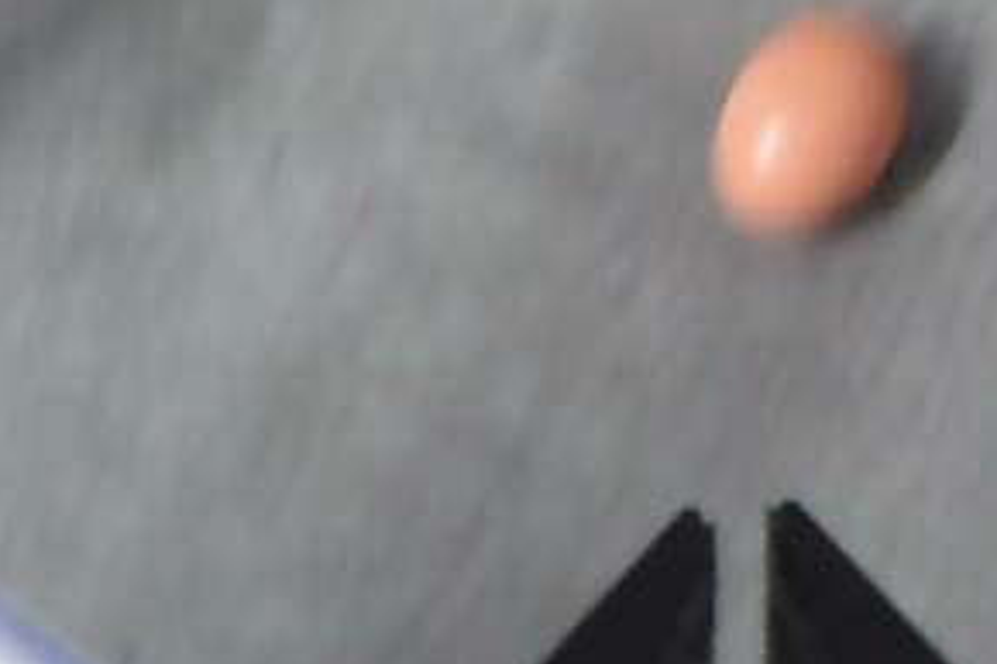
[request] Estimate the egg's real width, not how big it looks in the image.
(A) 3 centimetres (B) 1 centimetre (C) 4 centimetres (D) 2 centimetres
[reply] C
[request] what length is the egg
(A) 6 centimetres (B) 10 centimetres
[reply] A
